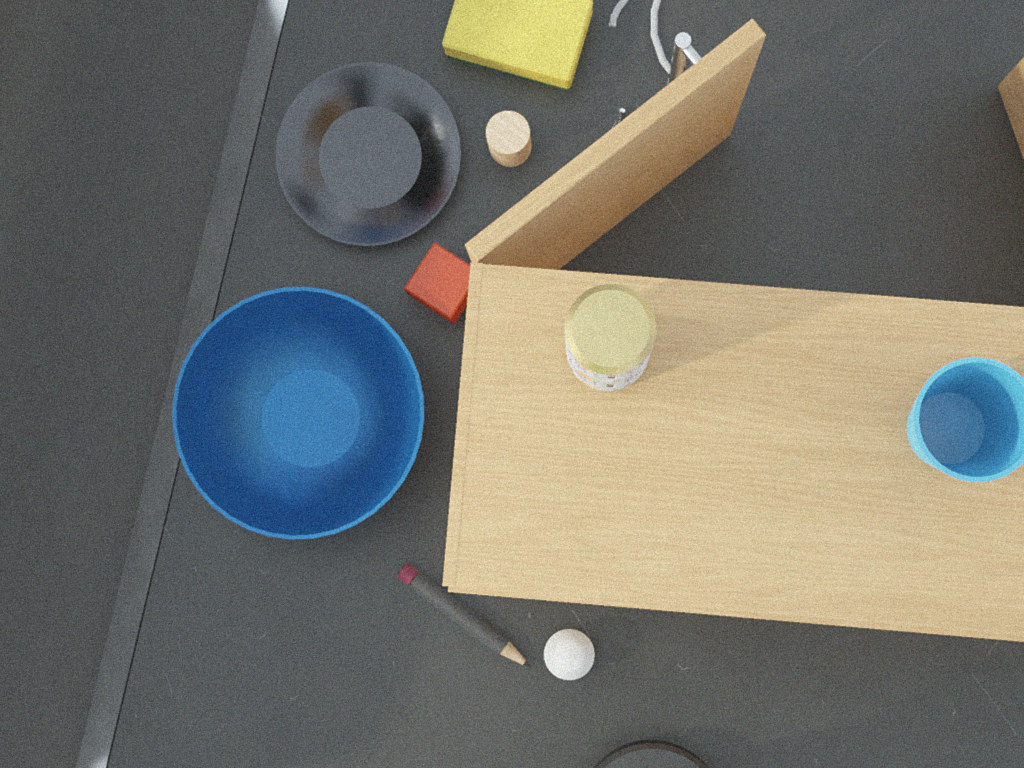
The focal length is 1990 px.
* **the marker near column 459, row 613 distance to camera:** 1.58 meters
* **deeper object, the point at column 213, row 335 vs the can near column 609, row 336:** the point at column 213, row 335
* **Euclidean the point at column 81, row 490–the can near column 609, row 336:** 1.13 meters
* **range the point at column 489, row 24 to the block near column 441, row 283:** 0.21 meters
* **measured distance the point at column 390, row 266 to the marker near column 459, row 613:** 0.29 meters
* **the point at column 378, row 451 depth from viewpoint:** 1.59 meters
